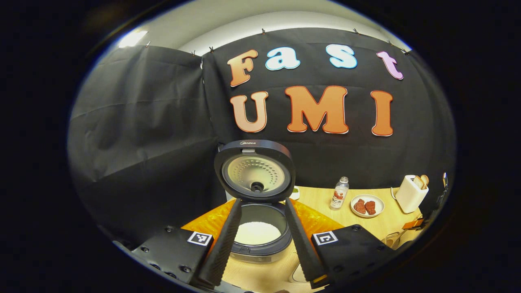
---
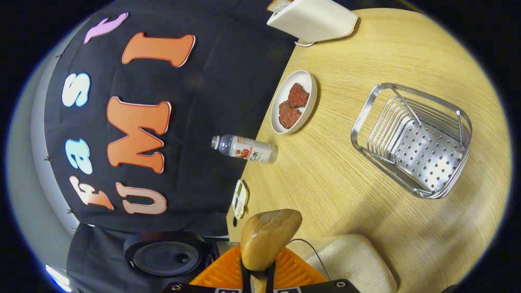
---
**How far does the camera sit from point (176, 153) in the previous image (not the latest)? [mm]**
753

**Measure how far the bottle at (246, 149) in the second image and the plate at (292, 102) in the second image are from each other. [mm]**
193

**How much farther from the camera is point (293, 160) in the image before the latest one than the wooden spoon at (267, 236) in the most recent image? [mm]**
739

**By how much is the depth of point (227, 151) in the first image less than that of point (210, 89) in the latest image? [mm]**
265

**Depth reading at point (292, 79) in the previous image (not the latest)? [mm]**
676

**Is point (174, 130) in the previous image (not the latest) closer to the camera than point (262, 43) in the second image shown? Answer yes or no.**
no

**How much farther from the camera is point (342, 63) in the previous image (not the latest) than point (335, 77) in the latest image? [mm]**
165

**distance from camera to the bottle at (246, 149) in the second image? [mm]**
456

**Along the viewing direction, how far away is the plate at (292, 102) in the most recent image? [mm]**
452

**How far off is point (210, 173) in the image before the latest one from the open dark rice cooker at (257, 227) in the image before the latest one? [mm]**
819

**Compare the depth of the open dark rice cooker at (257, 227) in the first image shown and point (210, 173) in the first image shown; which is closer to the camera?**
open dark rice cooker at (257, 227) in the first image shown

